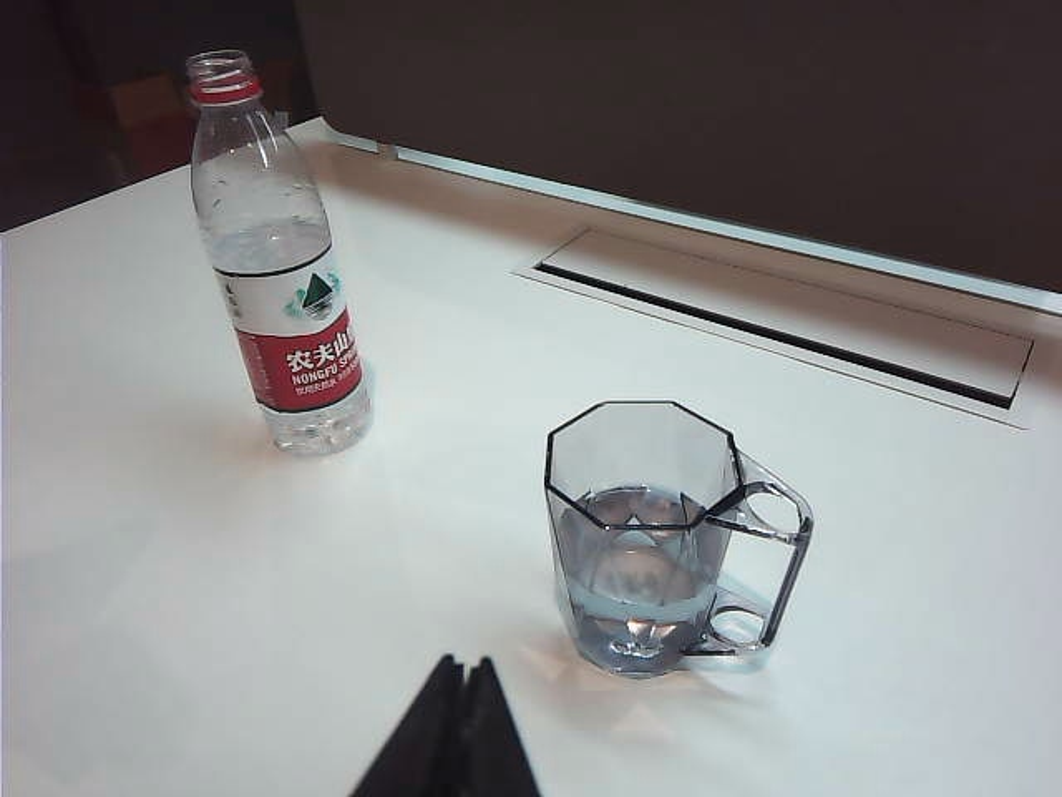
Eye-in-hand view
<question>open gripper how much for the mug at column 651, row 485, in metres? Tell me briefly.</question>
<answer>The mug at column 651, row 485: about 0.103 meters.</answer>
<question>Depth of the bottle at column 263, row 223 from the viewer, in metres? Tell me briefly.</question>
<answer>It's 0.387 meters away.</answer>
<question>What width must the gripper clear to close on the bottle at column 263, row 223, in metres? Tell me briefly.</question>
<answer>Approximately 0.063 meters.</answer>
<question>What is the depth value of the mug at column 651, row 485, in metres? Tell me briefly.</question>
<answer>Somewhere near 0.353 meters.</answer>
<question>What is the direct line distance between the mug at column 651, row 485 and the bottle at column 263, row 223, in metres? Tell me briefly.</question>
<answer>Somewhere around 0.236 meters.</answer>
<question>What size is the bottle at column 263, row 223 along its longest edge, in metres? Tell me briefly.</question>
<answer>I'd put the bottle at column 263, row 223 at 0.227 meters.</answer>
